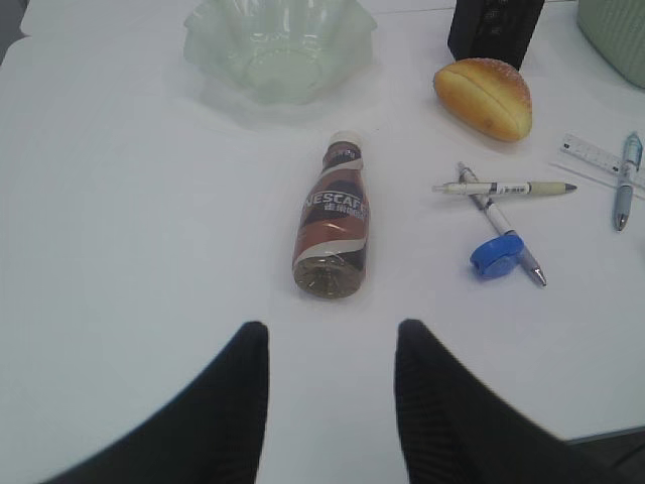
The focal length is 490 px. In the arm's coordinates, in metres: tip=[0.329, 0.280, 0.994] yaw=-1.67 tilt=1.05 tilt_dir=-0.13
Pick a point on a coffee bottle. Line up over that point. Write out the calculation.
Coffee bottle: at (332, 218)
Going straight down, the gripper lands: below the picture
Gap right in the picture ≈ 0.012 m
Gap up in the picture ≈ 0.195 m
Picture right, in the arm's axes = (cos(yaw), sin(yaw)) = (cos(-1.67), sin(-1.67)) = (-0.099, -0.995)
Picture up, in the arm's axes = (-sin(yaw), cos(yaw)) = (0.995, -0.099)
Move = gap right × picture right + gap up × picture up = 0.012 × (-0.099, -0.995) + 0.195 × (0.995, -0.099) = (0.193, -0.031) m
New position = tip + move = (0.329, 0.280) + (0.193, -0.031) = (0.522, 0.249) m
Distance to move = √(0.193² + (-0.031)²) = 0.195 m
Lined up before moving (within 0.02 m)? 0.195 ≥ 0.02, so no
